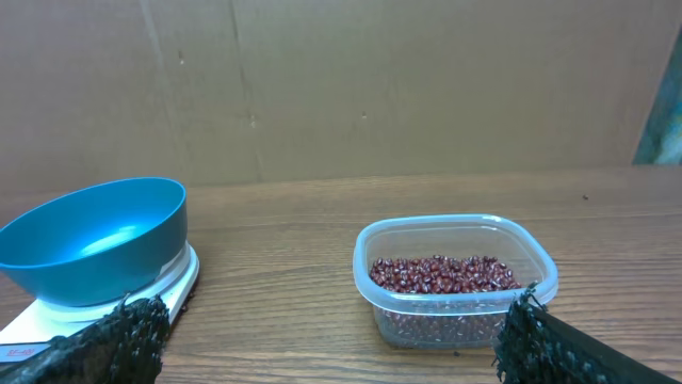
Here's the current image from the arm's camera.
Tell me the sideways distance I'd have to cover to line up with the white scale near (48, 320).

left: 27.4 cm

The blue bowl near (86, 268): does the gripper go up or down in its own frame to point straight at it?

down

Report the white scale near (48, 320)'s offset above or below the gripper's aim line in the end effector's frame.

down: 17.5 cm

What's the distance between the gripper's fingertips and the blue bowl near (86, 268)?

27.7 cm

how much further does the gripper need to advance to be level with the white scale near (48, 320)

16.9 cm

